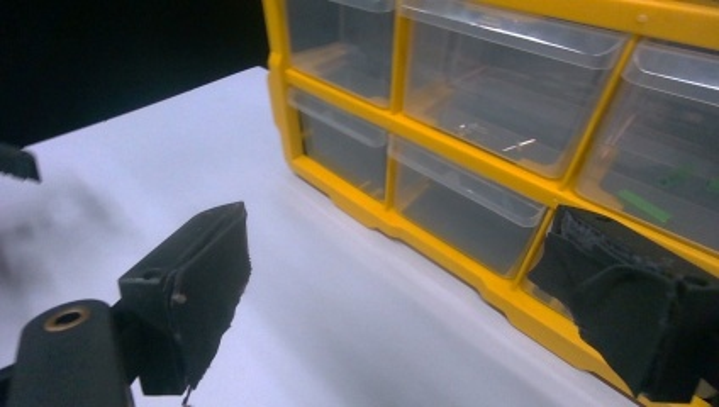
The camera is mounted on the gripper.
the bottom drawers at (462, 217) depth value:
27 centimetres.
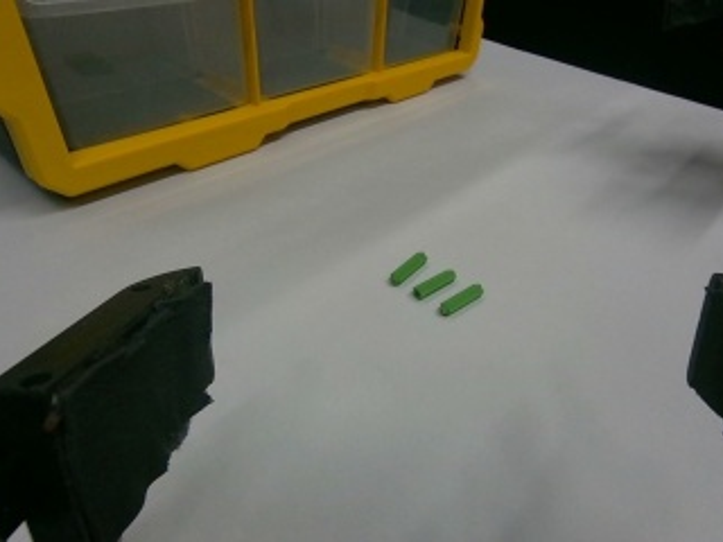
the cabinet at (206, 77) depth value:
30 centimetres.
